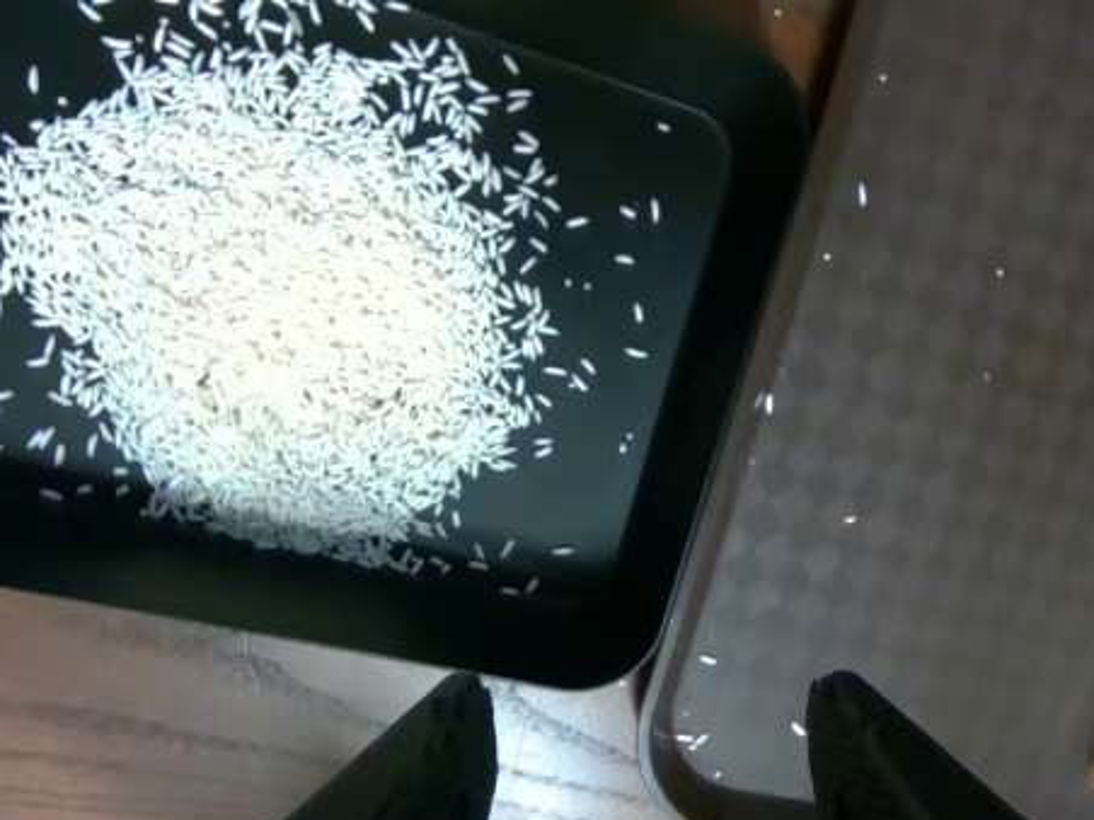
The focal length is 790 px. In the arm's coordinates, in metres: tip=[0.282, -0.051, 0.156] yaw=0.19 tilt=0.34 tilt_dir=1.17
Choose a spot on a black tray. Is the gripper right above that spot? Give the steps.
Black tray: at (625, 71)
Where the gripper would land: (544, 453)
Error right in the image ≈ 0.024 m
Error up in the image ≈ 0.115 m
Image right, in the arm's axes = (cos(yaw), sin(yaw)) = (cos(0.19), sin(0.19)) = (0.982, 0.189)
Image up, in the arm's axes = (-sin(yaw), cos(yaw)) = (-0.189, 0.982)
Move = error right × image right + error up × image up = 0.024 × (0.982, 0.189) + 0.115 × (-0.189, 0.982) = (0.002, 0.117) m
Goal = tip + move = (0.282, -0.051) + (0.002, 0.117) = (0.284, 0.066) m
Length of the move = √(0.002² + 0.117²) = 0.117 m
Lined up (within 0.02 m)? 0.117 ≥ 0.02, so no
